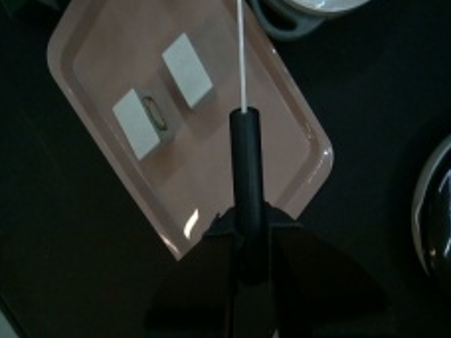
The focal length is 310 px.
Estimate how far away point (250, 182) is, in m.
0.115
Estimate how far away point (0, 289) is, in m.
0.291
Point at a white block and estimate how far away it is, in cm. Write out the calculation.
Position in the image: (180, 60)
Edge pixels: (175, 78), (201, 64)
Span in pixels = √((201 - 175)² + (78 - 64)²) = 30 px
Real span ≈ 2.0 cm
Distance from the camera = focal length × real span / span in pixels = 310 × 2.0 / 30 = 20.7 cm
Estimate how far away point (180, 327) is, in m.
0.073
